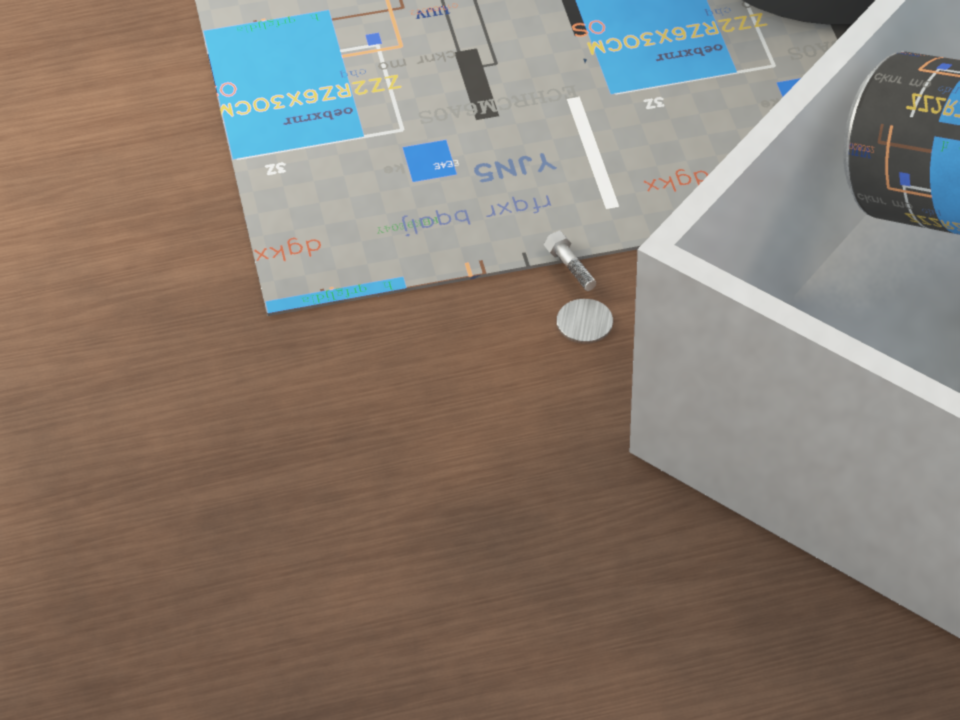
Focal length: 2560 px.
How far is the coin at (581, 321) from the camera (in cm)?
107.1
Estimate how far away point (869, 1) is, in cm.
117.2
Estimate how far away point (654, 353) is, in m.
0.971
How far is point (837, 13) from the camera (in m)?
1.176
